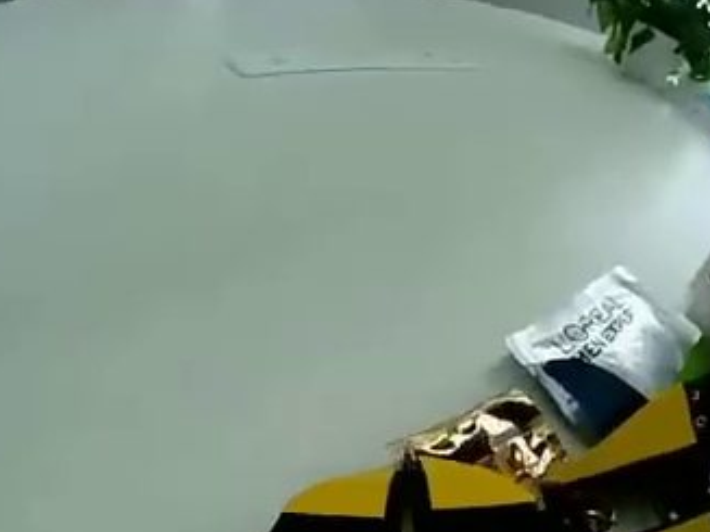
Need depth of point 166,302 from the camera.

16.4 cm

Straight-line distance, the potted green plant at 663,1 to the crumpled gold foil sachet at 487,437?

93.5 cm

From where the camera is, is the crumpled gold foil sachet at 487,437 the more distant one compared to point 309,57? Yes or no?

no

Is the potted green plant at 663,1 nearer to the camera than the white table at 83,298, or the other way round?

the white table

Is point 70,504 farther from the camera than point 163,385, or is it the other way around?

point 163,385

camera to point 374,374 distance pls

15.6 cm

